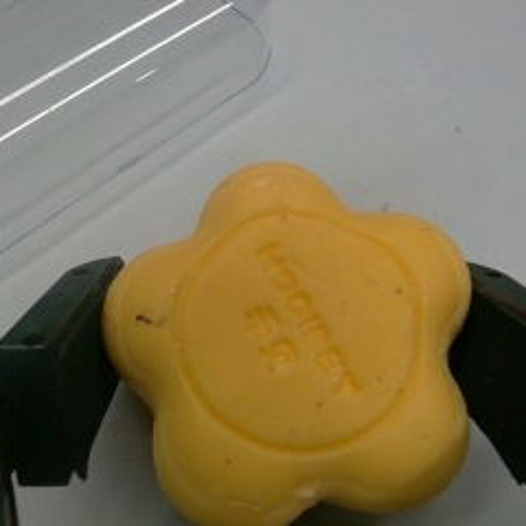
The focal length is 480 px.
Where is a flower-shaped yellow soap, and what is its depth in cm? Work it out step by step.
Pixel: (281, 321)
Endpoints: (108, 345), (448, 345)
Size in the image = 448 - 108 = 340 px
Physical size ~ 5.8 cm
Distance = focal length * physical size / size in the image = 480 * 5.8 / 340 = 8.2 cm
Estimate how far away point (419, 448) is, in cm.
7.3
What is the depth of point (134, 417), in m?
0.129
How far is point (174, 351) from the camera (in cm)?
7.8
